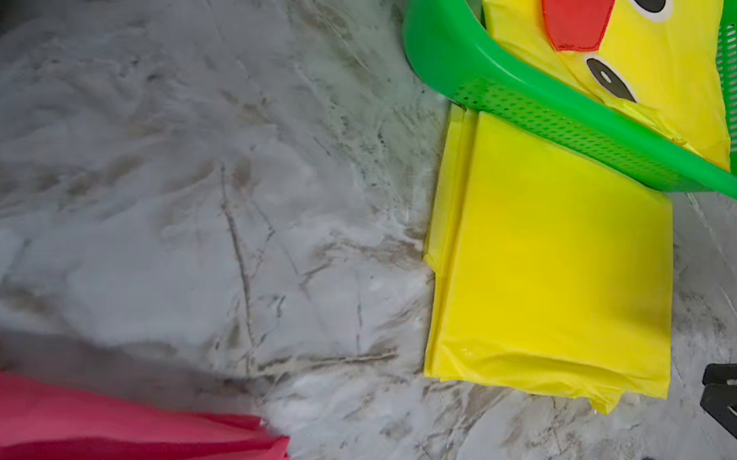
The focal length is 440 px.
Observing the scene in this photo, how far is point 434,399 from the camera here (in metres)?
0.268

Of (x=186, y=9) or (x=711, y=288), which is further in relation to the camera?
(x=711, y=288)

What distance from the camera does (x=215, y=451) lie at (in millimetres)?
205

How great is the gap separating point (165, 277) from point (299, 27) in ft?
0.485

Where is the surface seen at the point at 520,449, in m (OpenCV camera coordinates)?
(0.105, 0.141, 0.285)

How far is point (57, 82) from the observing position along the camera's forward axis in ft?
0.749

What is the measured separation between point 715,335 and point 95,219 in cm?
50.2

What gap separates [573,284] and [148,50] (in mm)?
287

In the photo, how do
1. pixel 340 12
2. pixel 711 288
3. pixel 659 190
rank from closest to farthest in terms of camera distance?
pixel 340 12 → pixel 659 190 → pixel 711 288

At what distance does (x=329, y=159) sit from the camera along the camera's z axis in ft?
0.874

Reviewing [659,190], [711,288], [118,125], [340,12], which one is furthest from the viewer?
[711,288]

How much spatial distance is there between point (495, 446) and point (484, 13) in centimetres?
25.4

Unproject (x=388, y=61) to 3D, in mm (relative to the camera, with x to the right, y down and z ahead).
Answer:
(15, -102, 290)

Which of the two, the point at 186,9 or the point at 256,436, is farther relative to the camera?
the point at 186,9

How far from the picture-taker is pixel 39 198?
0.220 m

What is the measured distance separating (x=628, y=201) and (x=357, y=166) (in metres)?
0.228

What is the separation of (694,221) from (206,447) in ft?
1.472

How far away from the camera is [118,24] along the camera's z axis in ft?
0.788

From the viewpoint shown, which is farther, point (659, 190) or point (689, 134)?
point (659, 190)

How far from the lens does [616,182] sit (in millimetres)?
328

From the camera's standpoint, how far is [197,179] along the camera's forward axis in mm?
241

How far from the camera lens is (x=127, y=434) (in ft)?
0.640

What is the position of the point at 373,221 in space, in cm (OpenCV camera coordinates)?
(0.6, -0.4, 27.1)
